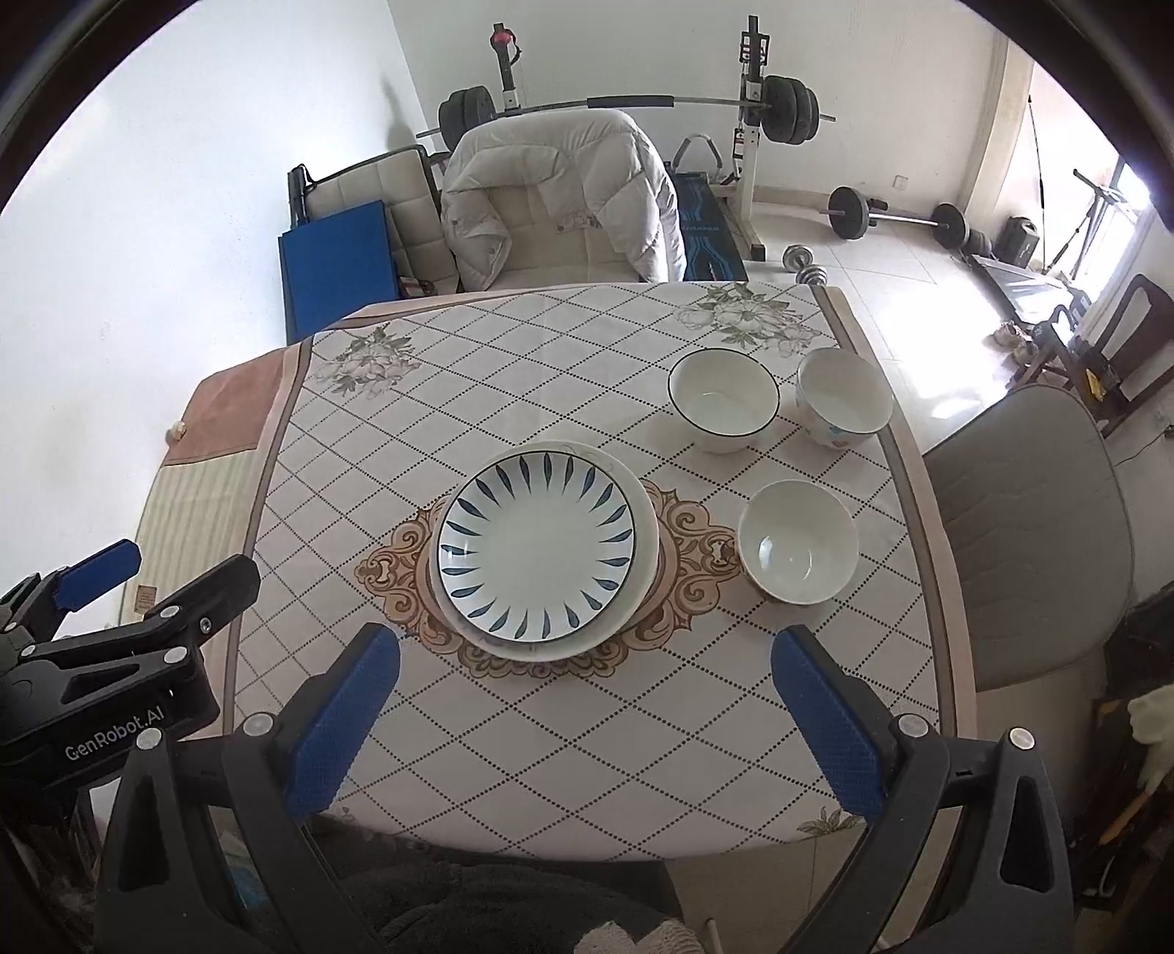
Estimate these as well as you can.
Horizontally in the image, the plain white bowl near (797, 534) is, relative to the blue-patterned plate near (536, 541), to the right.
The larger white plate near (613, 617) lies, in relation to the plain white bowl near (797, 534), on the left side of it in the image.
